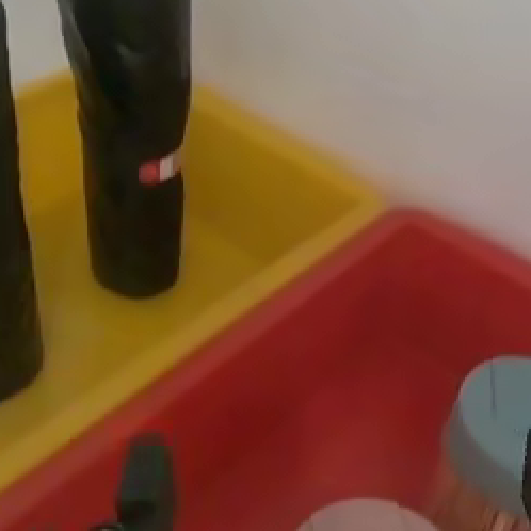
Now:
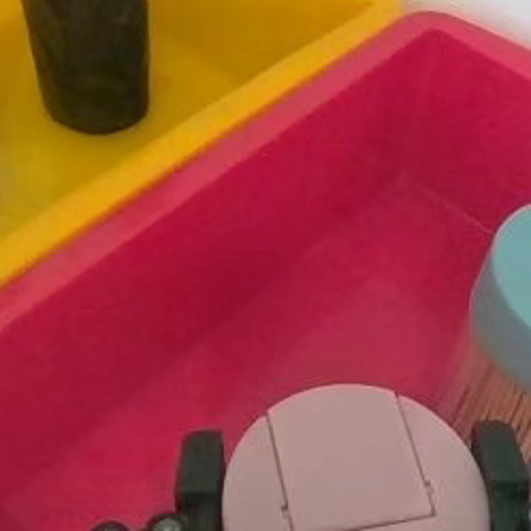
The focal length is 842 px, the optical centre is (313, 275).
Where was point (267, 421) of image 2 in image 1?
[310, 524]
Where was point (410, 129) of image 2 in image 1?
[391, 297]
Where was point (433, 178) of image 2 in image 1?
[410, 336]
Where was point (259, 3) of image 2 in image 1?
[269, 196]
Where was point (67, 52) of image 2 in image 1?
[119, 235]
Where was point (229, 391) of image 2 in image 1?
[251, 510]
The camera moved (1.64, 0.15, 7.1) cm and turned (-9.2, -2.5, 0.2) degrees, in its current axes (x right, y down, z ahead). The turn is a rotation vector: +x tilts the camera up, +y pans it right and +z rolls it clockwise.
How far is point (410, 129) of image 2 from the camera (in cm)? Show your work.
Match in image 1: (391, 297)
Lens distortion: small
Corrected for the turn = (391, 297) rotated by (9.2, 2.5, -0.2) degrees = (429, 161)
Parallax in y = 161 - 129 = 32 px
Pixels from centre = 161 - 275 = -114 px
Depth = (focal length * move down - pixels from centre * move ahead) / parallax = (842 * 0.15 - (-114) * 7.1) / 32 = (126.3 - (-809.4)) / 32 = 935.7 / 32 = 29.2 cm
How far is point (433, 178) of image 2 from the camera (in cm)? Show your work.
Match in image 1: (410, 336)
Lens distortion: small
Corrected for the turn = (410, 336) rotated by (9.2, 2.5, -0.2) degrees = (448, 200)
Parallax in y = 200 - 178 = 22 px
Pixels from centre = 200 - 275 = -75 px
Depth = (focal length * move down - pixels from centre * move ahead) / parallax = (842 * 0.15 - (-75) * 7.1) / 22 = (126.3 - (-532.5)) / 22 = 658.8 / 22 = 29.9 cm
